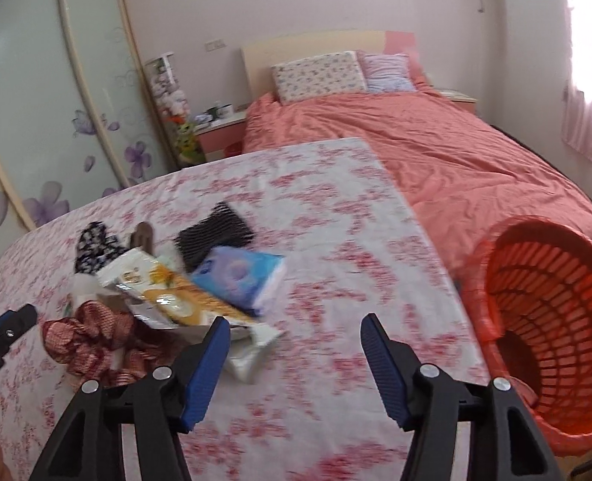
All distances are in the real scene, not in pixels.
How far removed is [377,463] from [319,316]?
0.372 ft

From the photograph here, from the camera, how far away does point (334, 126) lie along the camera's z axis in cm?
127.5

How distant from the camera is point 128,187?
151.1 cm

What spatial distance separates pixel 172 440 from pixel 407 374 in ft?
0.227

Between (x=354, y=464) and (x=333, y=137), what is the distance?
1.192 meters

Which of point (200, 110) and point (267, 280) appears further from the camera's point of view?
point (200, 110)

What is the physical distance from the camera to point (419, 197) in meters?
0.698

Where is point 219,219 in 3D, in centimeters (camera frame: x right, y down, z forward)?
(-8.5, -2.4, 28.7)

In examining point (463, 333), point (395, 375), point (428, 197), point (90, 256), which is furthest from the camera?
point (428, 197)

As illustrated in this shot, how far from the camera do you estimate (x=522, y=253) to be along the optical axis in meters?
0.255

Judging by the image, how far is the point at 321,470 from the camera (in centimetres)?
10.7

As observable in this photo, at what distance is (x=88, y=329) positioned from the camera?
132 millimetres

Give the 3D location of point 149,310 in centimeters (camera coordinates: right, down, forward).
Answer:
(-10.2, 4.7, 16.0)

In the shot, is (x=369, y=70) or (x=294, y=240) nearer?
(x=294, y=240)

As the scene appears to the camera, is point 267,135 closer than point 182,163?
Yes

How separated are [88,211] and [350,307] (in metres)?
0.576

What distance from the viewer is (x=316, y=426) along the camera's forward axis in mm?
129

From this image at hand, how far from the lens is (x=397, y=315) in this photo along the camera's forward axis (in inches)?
6.99

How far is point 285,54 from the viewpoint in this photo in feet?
5.637

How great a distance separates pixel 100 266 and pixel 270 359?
0.187 metres

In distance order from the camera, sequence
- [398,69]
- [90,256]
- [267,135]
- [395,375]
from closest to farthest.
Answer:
1. [395,375]
2. [90,256]
3. [267,135]
4. [398,69]

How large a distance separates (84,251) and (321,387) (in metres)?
0.264

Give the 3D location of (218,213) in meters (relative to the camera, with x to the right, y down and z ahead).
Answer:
(-0.088, -0.032, 0.293)
